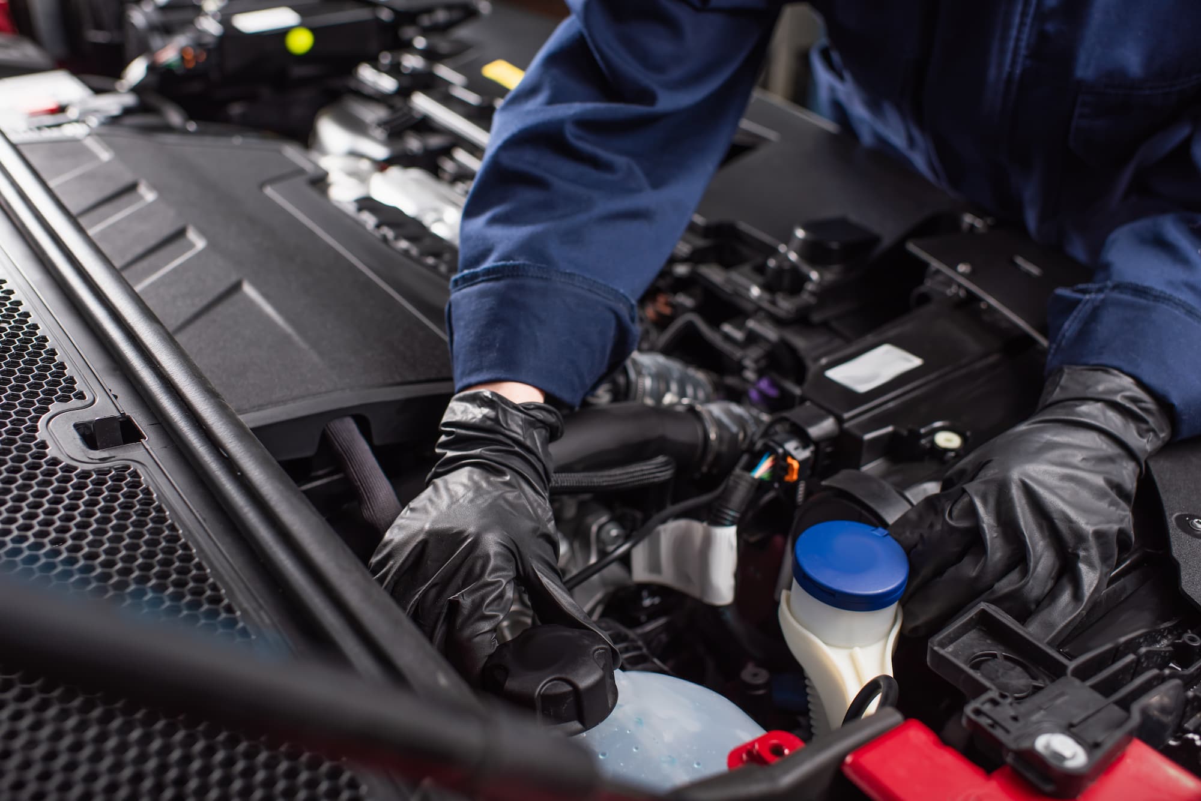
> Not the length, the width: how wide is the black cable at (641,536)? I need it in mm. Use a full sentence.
The span of the black cable at (641,536) from edge to edge is 8 mm.
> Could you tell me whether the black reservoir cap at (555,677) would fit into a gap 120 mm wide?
Yes.
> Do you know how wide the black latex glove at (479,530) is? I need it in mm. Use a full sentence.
From the image, the width of the black latex glove at (479,530) is estimated at 99 mm.
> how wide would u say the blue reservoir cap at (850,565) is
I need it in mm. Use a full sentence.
The true width of the blue reservoir cap at (850,565) is 73 mm.
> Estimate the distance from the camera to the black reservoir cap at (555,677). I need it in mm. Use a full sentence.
The black reservoir cap at (555,677) sits 738 mm from the camera.
